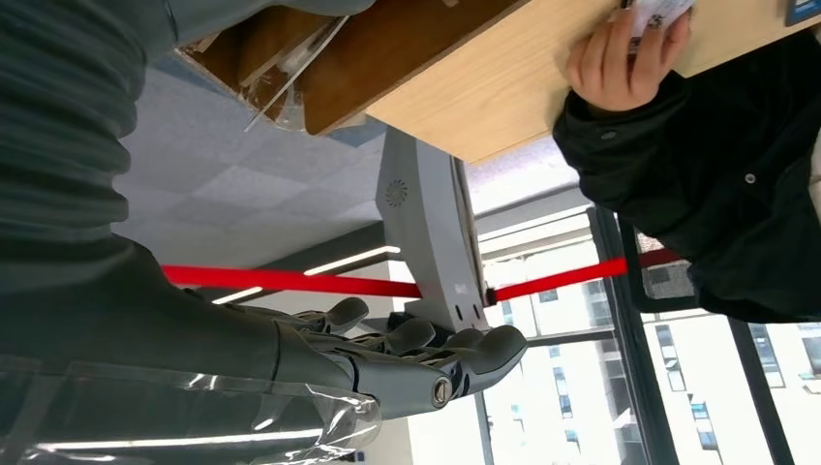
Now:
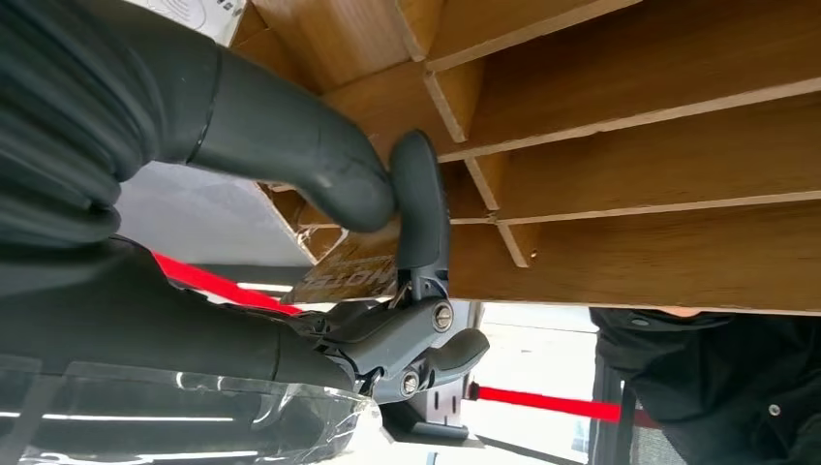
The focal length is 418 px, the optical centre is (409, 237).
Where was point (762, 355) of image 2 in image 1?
[727, 135]
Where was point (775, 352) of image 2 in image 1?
[738, 128]
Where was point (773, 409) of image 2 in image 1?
[748, 178]
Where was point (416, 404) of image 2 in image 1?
[441, 321]
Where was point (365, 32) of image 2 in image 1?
out of view
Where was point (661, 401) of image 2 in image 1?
[652, 215]
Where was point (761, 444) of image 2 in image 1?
[747, 215]
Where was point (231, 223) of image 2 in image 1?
[209, 235]
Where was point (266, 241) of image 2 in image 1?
[249, 241]
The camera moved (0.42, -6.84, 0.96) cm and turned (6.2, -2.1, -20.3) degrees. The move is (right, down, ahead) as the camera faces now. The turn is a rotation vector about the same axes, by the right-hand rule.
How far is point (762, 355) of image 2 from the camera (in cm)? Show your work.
Match in image 1: (727, 135)
Lens distortion: small
Corrected for the turn = (727, 135) rotated by (-6.2, 2.1, 20.3) degrees = (758, 300)
Shift in y = 300 - 355 = -55 px
Pixels from centre = 300 - 237 = 63 px
Depth = (focal length * move down - pixels from centre * move ahead) / shift = (418 * (-6.84) - 63 * 0.96) / (-55) = (-2859.12 - 60.48) / (-55) = -2919.6 / (-55) = 53.1 cm
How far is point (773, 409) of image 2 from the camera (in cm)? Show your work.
Match in image 1: (748, 178)
Lens distortion: small
Corrected for the turn = (748, 178) rotated by (-6.2, 2.1, 20.3) degrees = (768, 350)
Shift in y = 350 - 409 = -59 px
Pixels from centre = 350 - 237 = 113 px
Depth = (focal length * move down - pixels from centre * move ahead) / shift = (418 * (-6.84) - 113 * 0.96) / (-59) = (-2859.12 - 108.48) / (-59) = -2967.6 / (-59) = 50.3 cm
